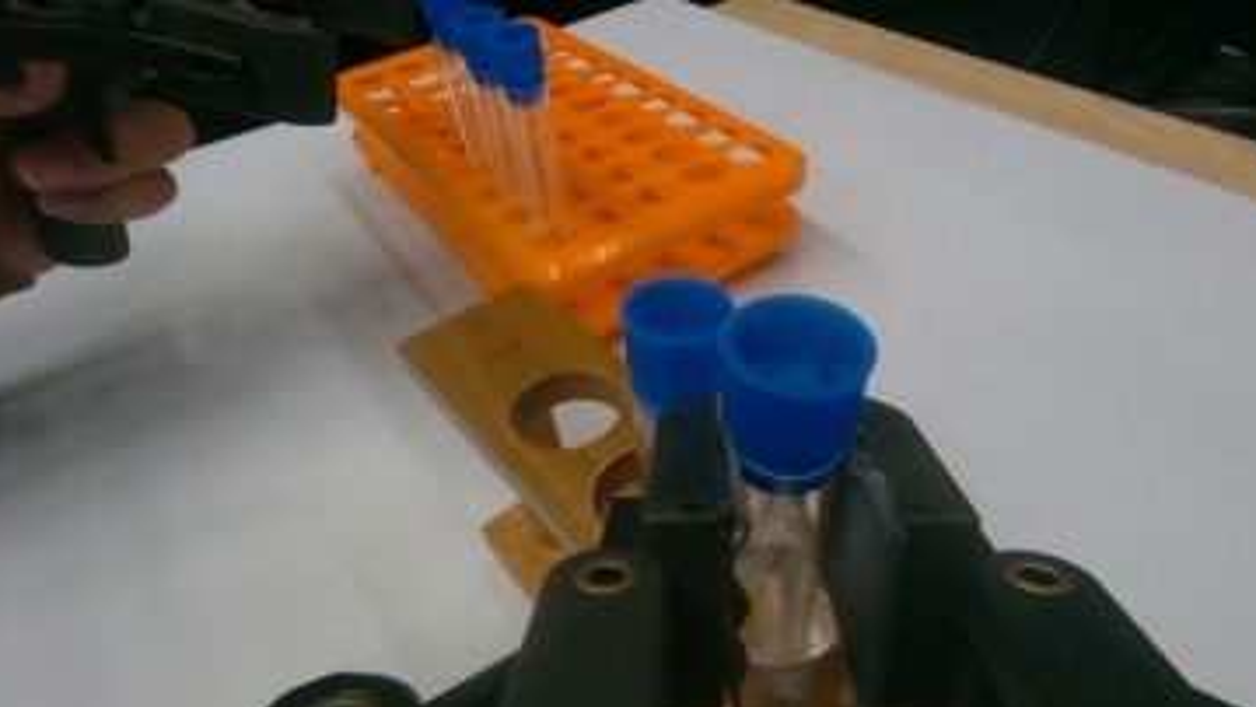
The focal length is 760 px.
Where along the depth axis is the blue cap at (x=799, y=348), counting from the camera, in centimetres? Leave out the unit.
7.8
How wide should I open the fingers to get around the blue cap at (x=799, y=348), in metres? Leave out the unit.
0.014
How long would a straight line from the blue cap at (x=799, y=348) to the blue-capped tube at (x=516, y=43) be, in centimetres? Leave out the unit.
18.2
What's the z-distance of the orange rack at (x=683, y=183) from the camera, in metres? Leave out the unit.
0.291
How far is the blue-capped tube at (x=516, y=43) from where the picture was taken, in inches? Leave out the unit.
8.5
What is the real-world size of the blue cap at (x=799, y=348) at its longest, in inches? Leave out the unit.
0.8
